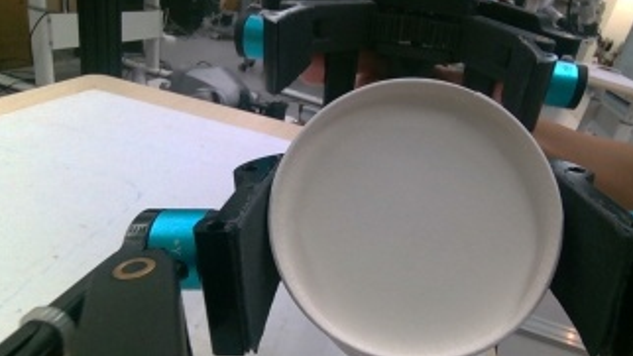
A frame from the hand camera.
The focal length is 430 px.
For the base disc at (411, 219), the width is 5.5 centimeters.
